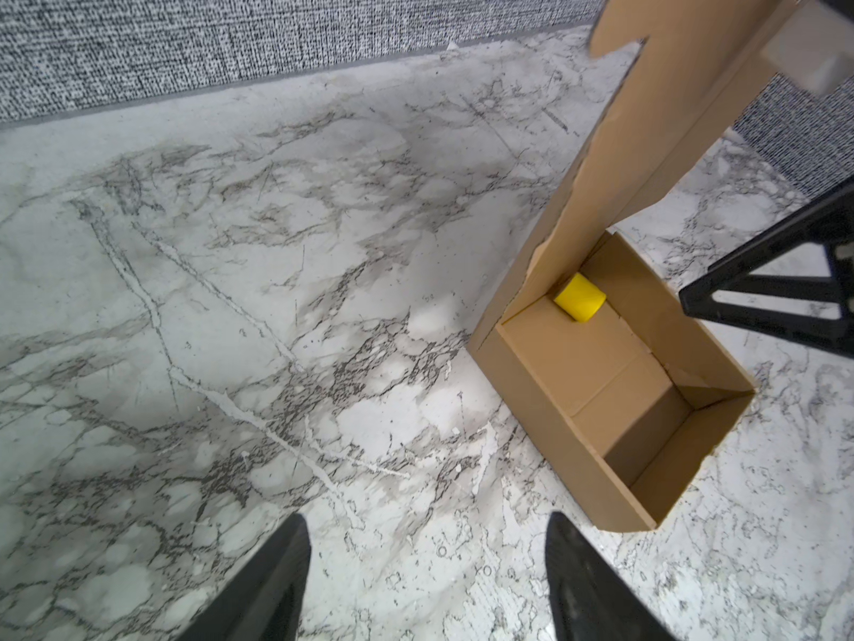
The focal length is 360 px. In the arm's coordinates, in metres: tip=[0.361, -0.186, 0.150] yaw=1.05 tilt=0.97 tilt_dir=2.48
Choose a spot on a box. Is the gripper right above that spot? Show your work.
Box: pixel (624, 390)
Going straight down, the gripper lands at: (371, 535)
Gap right in the picture ≈ 0.205 m
Gap up in the picture ≈ 0.099 m
Picture right, in the arm's axes = (cos(yaw), sin(yaw)) = (cos(1.05), sin(1.05)) = (0.498, 0.867)
Picture up, in the arm's axes = (-sin(yaw), cos(yaw)) = (-0.867, 0.498)
Move = gap right × picture right + gap up × picture up = 0.205 × (0.498, 0.867) + 0.099 × (-0.867, 0.498) = (0.016, 0.227) m
Target = tip + move = (0.361, -0.186) + (0.016, 0.227) = (0.377, 0.041) m
Distance to move = √(0.016² + 0.227²) = 0.228 m
Lined up (within 0.02 m)? 0.228 ≥ 0.02, so no
